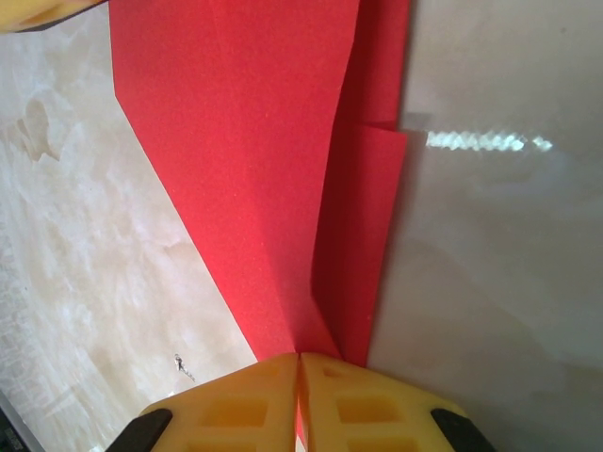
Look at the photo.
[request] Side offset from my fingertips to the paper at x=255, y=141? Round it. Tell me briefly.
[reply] It comes to 1 cm left.
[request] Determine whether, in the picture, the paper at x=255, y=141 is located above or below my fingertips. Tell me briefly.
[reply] In the picture, the paper at x=255, y=141 is above the fingertips.
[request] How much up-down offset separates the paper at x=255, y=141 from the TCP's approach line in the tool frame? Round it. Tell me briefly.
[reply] Jog 5 cm up.
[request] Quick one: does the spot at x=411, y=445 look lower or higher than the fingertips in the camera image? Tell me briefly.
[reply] The spot at x=411, y=445 is lower in the camera image.
